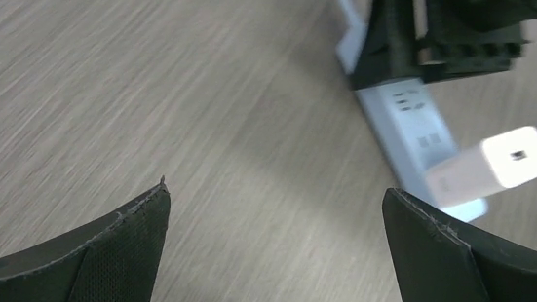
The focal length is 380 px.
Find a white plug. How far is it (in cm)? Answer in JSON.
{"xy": [509, 160], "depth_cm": 22.7}
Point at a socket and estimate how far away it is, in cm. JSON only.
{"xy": [407, 124], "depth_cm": 29.0}
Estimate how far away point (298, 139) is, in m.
0.29
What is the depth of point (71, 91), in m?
0.27
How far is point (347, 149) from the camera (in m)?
0.30
